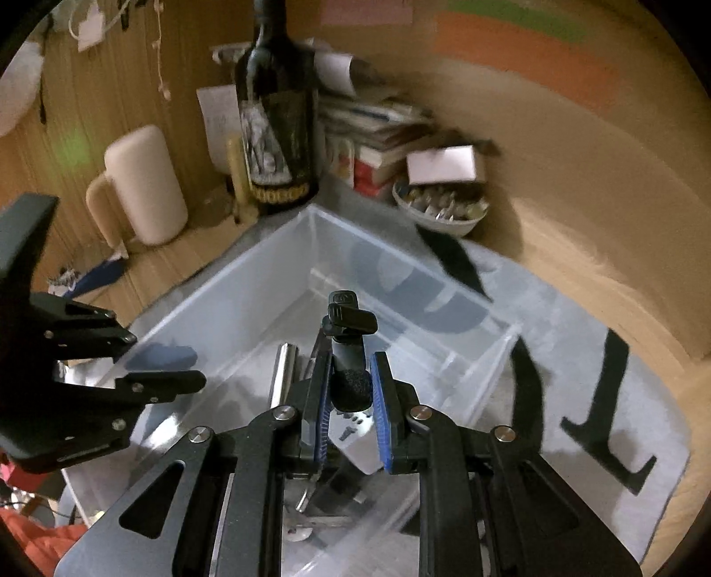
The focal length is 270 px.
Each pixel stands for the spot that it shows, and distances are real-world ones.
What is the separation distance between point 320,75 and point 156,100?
228 millimetres

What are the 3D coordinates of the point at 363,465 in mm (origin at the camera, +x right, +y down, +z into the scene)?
(8, 94, 130)

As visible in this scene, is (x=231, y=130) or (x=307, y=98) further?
(x=231, y=130)

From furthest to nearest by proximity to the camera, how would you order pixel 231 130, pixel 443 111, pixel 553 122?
pixel 231 130 > pixel 443 111 > pixel 553 122

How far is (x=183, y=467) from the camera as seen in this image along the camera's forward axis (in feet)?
0.177

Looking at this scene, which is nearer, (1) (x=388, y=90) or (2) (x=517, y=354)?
(2) (x=517, y=354)

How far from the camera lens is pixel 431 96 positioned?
25.7 cm

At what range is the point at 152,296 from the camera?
0.825 ft

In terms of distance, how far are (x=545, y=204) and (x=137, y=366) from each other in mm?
403

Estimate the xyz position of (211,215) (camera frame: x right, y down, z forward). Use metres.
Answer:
(-0.196, -0.114, 0.344)

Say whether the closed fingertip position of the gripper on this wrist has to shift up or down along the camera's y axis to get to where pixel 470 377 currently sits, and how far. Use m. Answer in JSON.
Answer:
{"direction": "down", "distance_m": 0.020}

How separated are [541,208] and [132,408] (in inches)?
16.06

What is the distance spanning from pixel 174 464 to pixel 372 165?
283mm

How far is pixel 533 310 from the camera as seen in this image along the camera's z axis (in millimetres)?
230

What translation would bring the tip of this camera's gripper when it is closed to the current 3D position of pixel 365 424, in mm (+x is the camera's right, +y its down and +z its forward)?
(8, 32, 3)

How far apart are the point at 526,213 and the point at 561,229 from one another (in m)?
0.049

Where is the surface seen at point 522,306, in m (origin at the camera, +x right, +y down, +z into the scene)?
(0.172, 0.012, 0.233)

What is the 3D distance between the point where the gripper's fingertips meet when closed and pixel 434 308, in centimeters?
7.6

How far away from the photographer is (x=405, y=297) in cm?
18.6

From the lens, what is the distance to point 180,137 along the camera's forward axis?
28.6cm

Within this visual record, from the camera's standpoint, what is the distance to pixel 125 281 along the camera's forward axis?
265mm

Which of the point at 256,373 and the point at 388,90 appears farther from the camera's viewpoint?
the point at 388,90

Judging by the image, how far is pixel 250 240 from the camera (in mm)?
273

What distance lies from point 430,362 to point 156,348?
19.2 centimetres

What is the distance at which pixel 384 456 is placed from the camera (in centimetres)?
7.0

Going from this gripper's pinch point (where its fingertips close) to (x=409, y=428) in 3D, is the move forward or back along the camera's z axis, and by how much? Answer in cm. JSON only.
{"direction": "back", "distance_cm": 5.3}

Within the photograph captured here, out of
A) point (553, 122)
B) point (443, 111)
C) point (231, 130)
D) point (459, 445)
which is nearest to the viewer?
point (459, 445)
